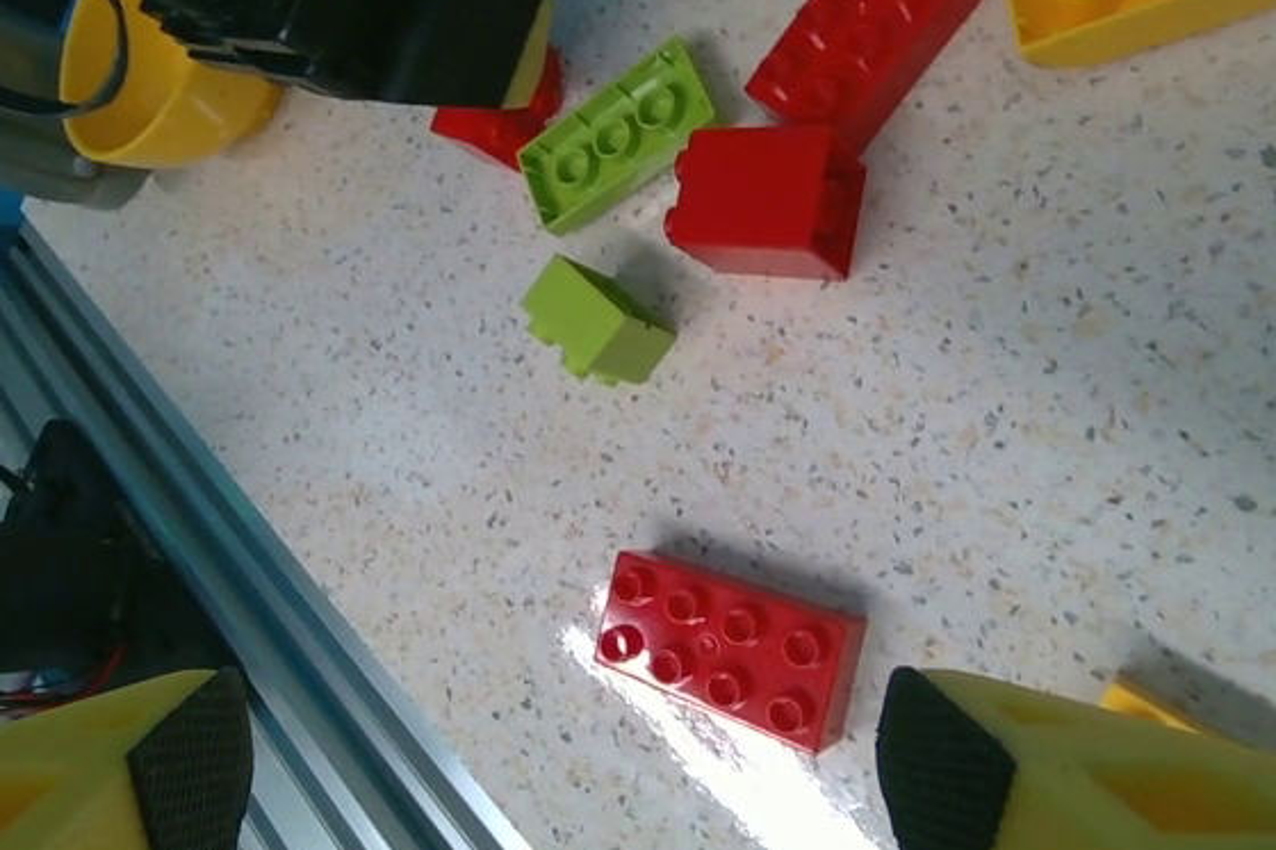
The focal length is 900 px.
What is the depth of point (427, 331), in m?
0.322
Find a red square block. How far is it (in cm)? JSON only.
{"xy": [764, 197], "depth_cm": 22.0}
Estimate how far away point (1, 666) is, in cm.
33.8
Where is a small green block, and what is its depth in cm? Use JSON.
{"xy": [591, 317], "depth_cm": 24.4}
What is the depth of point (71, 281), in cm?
48.2
